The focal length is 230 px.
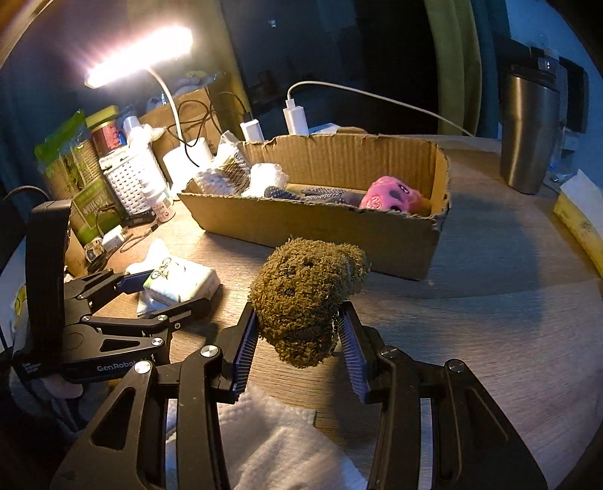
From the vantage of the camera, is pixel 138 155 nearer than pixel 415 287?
No

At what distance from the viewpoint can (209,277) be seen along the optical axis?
19.3 centimetres

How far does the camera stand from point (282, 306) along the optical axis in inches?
4.03

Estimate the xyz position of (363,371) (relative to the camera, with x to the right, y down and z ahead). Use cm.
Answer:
(2.2, 4.2, 6.8)

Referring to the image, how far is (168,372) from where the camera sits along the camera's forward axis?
6.6cm

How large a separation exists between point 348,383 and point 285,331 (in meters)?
0.07

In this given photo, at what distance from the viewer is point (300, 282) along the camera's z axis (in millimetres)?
106

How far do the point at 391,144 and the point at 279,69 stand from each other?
0.60 metres

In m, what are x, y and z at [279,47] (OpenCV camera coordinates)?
(-0.060, -0.628, 0.529)

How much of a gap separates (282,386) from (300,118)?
1.268ft

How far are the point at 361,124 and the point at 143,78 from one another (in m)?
0.72

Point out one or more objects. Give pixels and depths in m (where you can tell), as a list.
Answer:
- grey cloth [313,194]
- brown plush bear [305,298]: 0.101 m
- pink plush [392,194]: 0.186 m
- steel tumbler [528,128]

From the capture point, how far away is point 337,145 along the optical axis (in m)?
0.24

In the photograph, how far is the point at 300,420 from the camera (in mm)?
113

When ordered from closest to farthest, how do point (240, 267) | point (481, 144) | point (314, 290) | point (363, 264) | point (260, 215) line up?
point (314, 290)
point (363, 264)
point (260, 215)
point (240, 267)
point (481, 144)

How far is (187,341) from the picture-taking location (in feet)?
0.57

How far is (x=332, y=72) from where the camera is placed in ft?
2.00

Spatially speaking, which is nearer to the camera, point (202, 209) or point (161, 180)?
point (202, 209)
